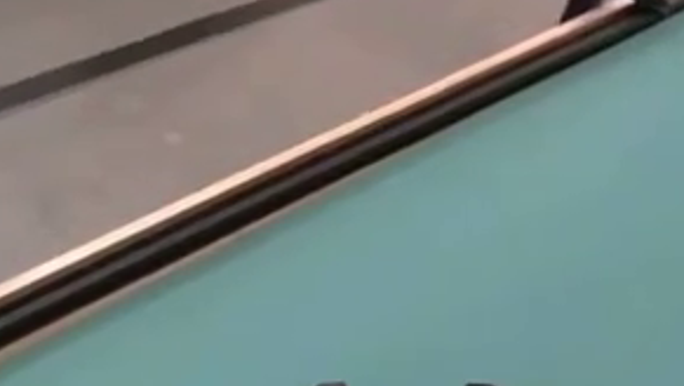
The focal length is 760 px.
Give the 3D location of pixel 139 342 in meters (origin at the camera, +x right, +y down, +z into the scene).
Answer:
(-0.120, 0.089, 0.444)

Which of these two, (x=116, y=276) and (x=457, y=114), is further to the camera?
(x=457, y=114)

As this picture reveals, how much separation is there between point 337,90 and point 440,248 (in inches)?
55.25

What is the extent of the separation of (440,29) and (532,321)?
168.3 cm

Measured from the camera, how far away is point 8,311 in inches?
17.26

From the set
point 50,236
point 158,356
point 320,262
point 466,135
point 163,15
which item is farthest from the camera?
point 163,15

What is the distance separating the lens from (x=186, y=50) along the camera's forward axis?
1.940 meters

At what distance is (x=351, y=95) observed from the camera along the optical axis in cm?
187.0

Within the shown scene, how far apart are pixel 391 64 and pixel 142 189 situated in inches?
27.98

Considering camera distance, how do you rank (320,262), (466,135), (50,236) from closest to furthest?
(320,262) → (466,135) → (50,236)

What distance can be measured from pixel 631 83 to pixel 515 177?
155mm

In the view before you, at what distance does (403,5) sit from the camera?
7.004ft

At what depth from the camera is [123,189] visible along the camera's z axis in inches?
64.04

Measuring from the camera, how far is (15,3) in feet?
6.564

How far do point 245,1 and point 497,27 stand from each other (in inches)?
26.54

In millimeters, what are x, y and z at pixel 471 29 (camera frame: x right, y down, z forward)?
(343, -427, 2086)

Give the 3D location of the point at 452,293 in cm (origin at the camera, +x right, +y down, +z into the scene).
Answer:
(7.1, 6.5, 48.4)

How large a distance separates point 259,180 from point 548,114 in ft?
0.771

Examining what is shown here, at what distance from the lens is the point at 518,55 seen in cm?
61.4

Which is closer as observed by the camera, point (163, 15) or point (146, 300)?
point (146, 300)

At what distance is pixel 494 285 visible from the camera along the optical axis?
0.491 m

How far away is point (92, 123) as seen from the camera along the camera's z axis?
175.0 cm
